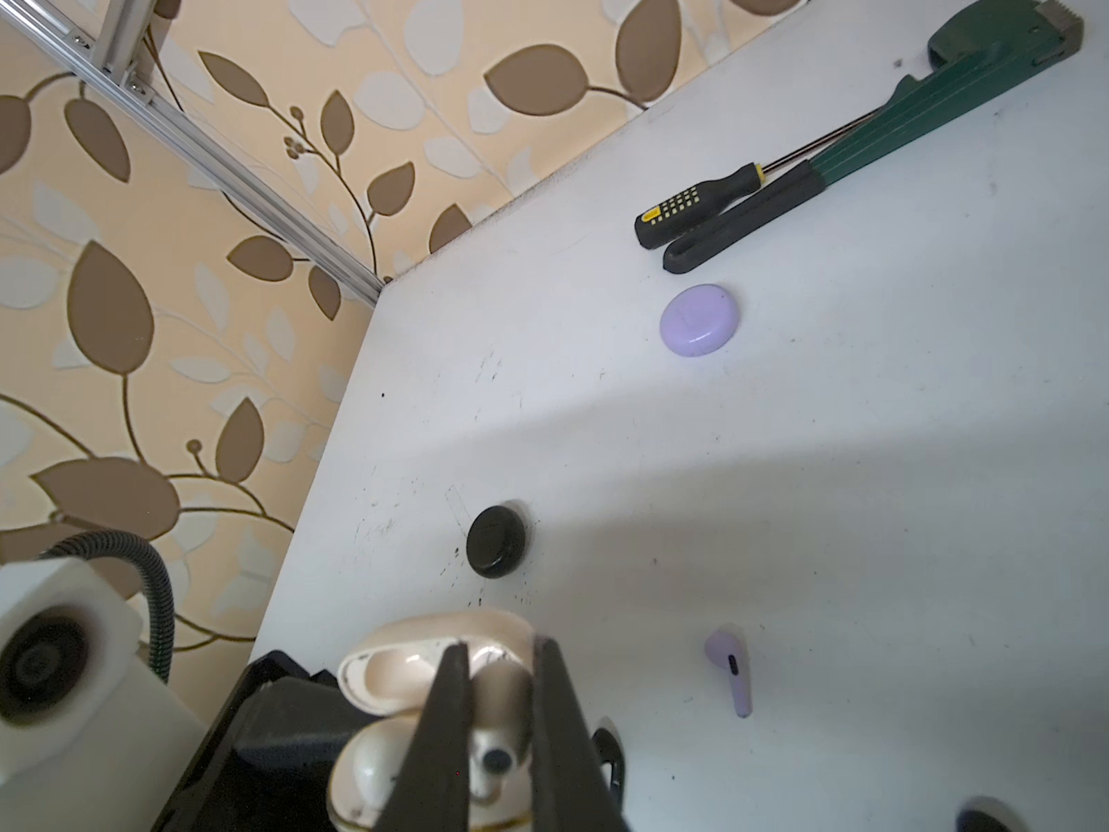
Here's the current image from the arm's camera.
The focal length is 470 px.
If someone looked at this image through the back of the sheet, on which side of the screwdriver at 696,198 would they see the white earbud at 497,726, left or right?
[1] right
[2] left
1

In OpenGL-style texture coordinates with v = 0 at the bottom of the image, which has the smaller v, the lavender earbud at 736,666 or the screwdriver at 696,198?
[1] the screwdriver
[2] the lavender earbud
2

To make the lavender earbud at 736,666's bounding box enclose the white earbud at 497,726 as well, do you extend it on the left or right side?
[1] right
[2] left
2

